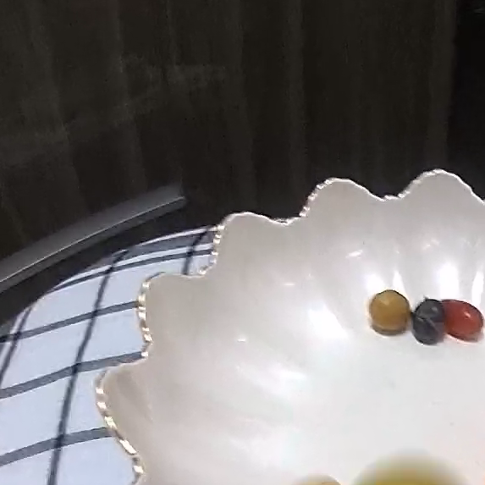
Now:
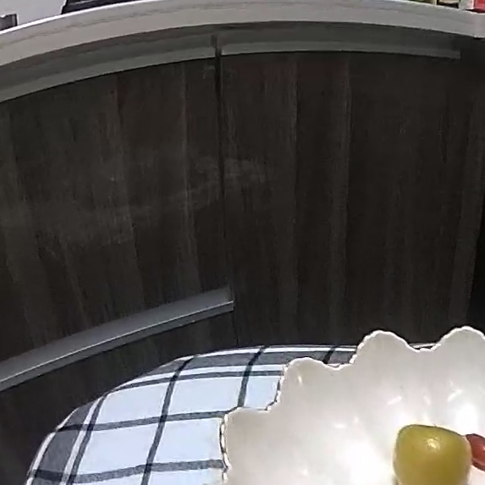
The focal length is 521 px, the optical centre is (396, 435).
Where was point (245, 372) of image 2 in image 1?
[187, 253]
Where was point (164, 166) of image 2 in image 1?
[97, 60]
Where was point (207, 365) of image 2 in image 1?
[147, 252]
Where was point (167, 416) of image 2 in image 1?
[99, 310]
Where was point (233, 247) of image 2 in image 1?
[179, 138]
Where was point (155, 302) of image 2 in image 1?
[98, 206]
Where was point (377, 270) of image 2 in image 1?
[341, 152]
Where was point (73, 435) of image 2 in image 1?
out of view
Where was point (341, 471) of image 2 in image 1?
[296, 344]
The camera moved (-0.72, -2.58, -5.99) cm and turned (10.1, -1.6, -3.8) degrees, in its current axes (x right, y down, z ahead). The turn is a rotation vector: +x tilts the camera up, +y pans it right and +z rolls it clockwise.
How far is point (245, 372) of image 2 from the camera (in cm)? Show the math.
In image 1: (187, 253)
Lens distortion: too large to triangulate
Depth by eye: about 42.0 cm
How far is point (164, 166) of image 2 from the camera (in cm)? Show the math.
In image 1: (97, 60)
Lens distortion: too large to triangulate
Depth by eye: about 49.8 cm
